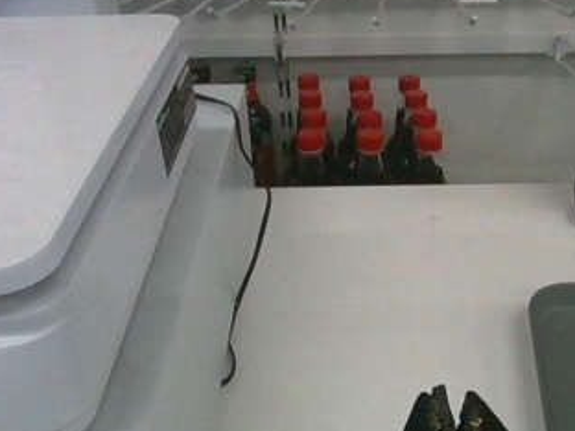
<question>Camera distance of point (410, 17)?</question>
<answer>Roughly 103.1 cm.</answer>
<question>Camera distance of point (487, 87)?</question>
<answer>Roughly 107.8 cm.</answer>
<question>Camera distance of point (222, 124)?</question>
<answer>Roughly 54.2 cm.</answer>
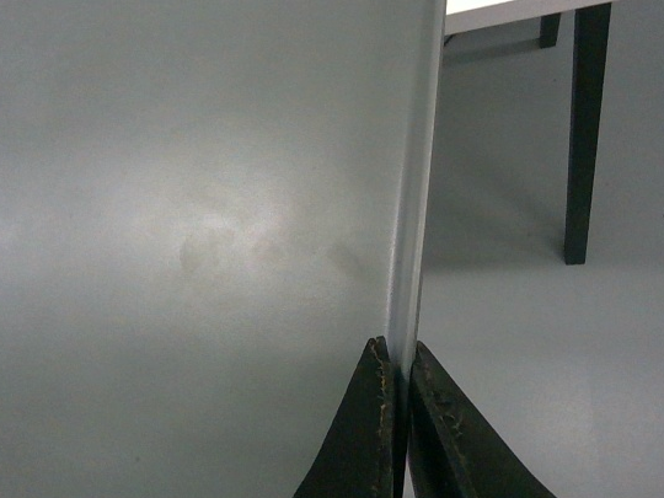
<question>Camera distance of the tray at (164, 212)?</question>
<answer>Roughly 13.3 cm.</answer>
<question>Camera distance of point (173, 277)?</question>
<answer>Roughly 12.7 cm.</answer>
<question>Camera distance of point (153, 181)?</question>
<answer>Roughly 13.7 cm.</answer>
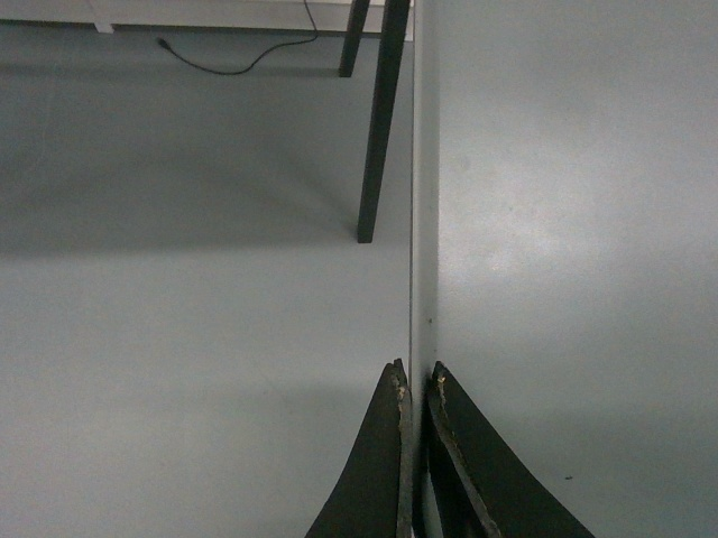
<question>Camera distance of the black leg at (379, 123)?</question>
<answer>Roughly 84.0 cm.</answer>
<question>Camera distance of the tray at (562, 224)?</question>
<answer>Roughly 11.4 cm.</answer>
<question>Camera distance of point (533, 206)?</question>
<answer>Roughly 11.4 cm.</answer>
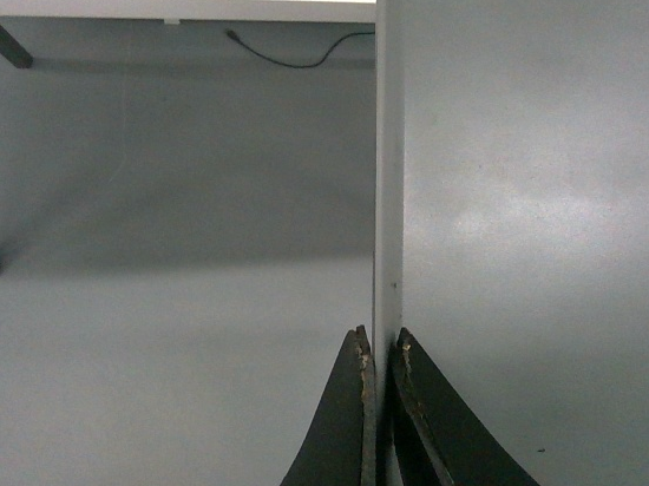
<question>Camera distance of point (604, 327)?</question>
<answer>Roughly 10.6 cm.</answer>
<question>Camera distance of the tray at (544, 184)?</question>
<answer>Roughly 11.5 cm.</answer>
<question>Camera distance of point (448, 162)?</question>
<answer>Roughly 11.5 cm.</answer>
